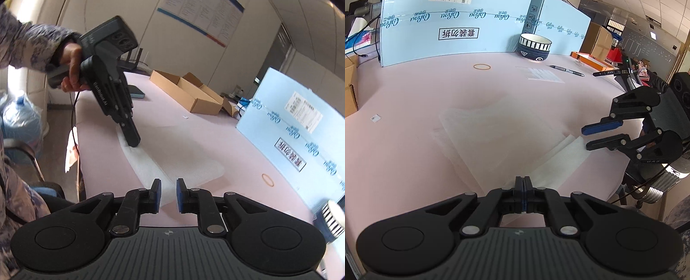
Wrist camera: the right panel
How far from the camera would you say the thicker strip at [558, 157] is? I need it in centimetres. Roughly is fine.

22 cm.

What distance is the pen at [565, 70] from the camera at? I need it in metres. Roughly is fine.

0.54 m.

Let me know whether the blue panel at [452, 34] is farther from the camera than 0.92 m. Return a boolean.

False

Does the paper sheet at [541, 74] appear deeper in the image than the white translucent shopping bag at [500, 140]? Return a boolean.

True

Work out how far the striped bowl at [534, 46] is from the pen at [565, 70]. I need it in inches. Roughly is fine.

5 in.

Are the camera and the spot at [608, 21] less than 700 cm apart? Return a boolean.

True

